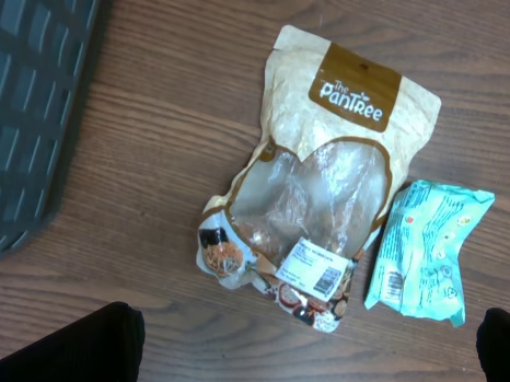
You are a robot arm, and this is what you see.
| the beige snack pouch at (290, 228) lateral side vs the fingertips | left |
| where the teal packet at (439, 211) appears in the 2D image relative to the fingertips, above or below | above |
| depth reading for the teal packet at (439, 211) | 285 millimetres |
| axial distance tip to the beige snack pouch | 165 millimetres |
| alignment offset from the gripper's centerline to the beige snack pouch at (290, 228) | 13 millimetres to the left and 69 millimetres down |
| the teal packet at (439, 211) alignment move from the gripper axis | 106 millimetres to the right and 63 millimetres down |
